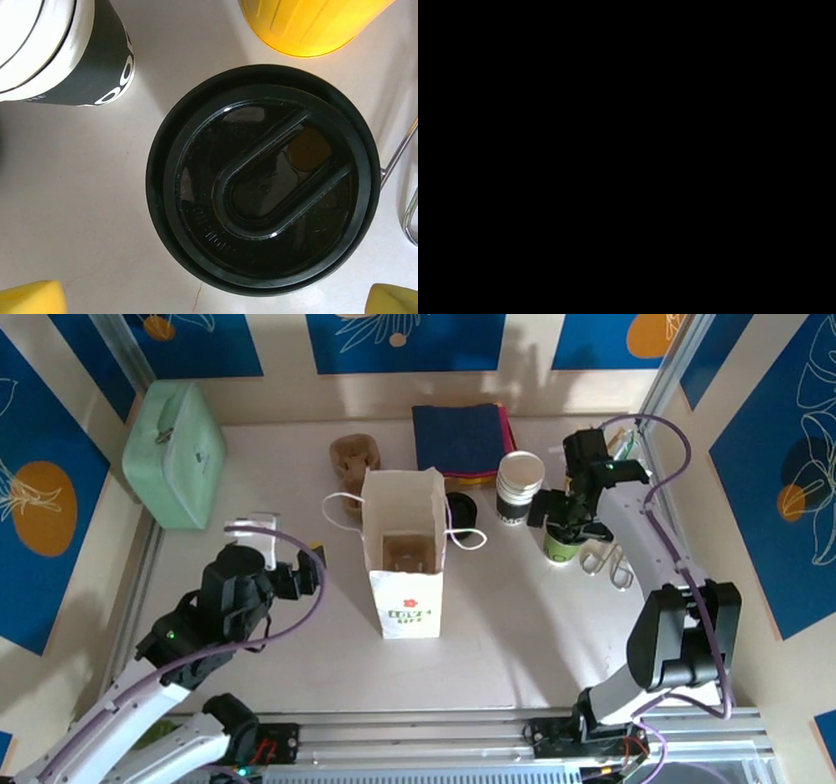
which direction should the robot hand go, and how much, to face the yellow container @ (315,24) straight on
Report lengths in mm. 51 mm right, 77 mm up.
Give the along-axis distance from the fingertip plane to the yellow container @ (315,24). Report lengths in mm. 109 mm.
